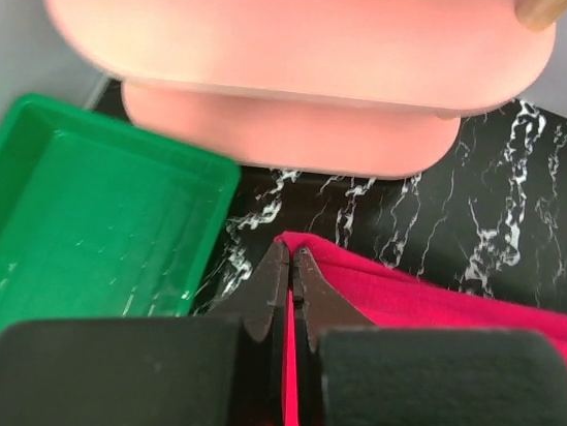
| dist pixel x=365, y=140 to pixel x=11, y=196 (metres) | 0.39 |
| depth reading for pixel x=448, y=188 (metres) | 0.48 |
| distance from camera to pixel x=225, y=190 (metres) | 0.41 |
